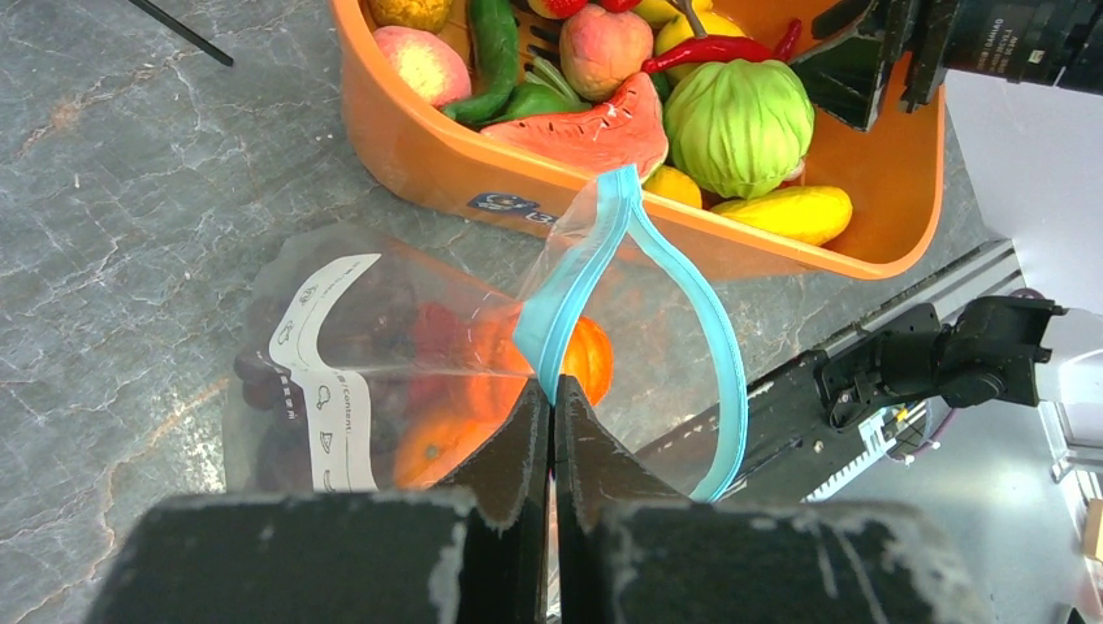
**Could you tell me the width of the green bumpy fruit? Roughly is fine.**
approx. 90 mm

